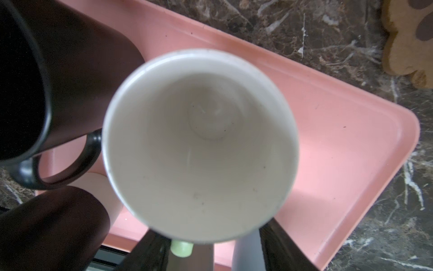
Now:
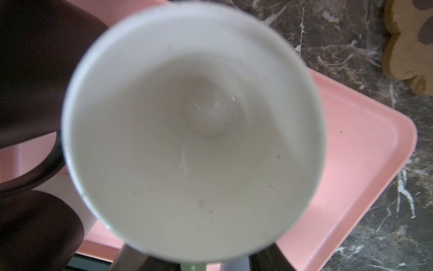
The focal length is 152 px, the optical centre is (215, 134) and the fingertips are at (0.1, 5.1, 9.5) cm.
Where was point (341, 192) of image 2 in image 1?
[347, 185]
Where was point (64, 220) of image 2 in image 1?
[95, 212]
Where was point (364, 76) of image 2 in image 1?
[365, 73]
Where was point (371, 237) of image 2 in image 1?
[380, 229]
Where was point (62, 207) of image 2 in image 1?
[93, 200]
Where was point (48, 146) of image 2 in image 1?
[80, 147]
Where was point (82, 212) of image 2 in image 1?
[108, 206]
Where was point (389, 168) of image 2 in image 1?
[394, 162]
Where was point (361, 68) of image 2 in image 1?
[361, 66]
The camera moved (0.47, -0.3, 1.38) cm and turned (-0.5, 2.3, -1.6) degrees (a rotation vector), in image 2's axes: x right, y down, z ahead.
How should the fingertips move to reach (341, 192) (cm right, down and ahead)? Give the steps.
Same point in image 1: (347, 185)
Lens distortion: small
Corrected for the turn = (347, 185) rotated by (0.5, -2.3, 1.6) degrees = (335, 185)
Parallax in y = 185 − 192 = -7 px, too small to triangulate
Estimated depth ≈ 17.6 cm
Right of the camera ≈ 14.6 cm
Down from the camera ≈ 6.2 cm
Offset = (right, down, depth) − fingertips = (14.6, 6.2, 17.6) − (0.1, 5.1, 9.5) = (14.5, 1.1, 8.1) cm
Would closing now pinch that exact spot? no
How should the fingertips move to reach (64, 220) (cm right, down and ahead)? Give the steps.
Same point in image 1: (95, 212)
Lens distortion: small
Corrected for the turn = (95, 212) rotated by (0.5, -2.3, 1.6) degrees = (83, 209)
Parallax in x = 83 − 64 = 19 px
Pixels from centre = 83 − 215 = -132 px
Depth = (focal length × move right − pixels from centre × move ahead) / parallax = (152 × 0.47 − (-132) × 1.38) / 19 = (71.44 − (-182.16)) / 19 = 253.6 / 19 = 13.3 cm
Right of the camera ≈ -13.3 cm
Down from the camera ≈ 7.0 cm
Offset = (right, down, depth) − fingertips = (-13.3, 7.0, 13.3) − (0.1, 5.1, 9.5) = (-13.4, 1.9, 3.8) cm
Would closing now pinch that exact spot? no
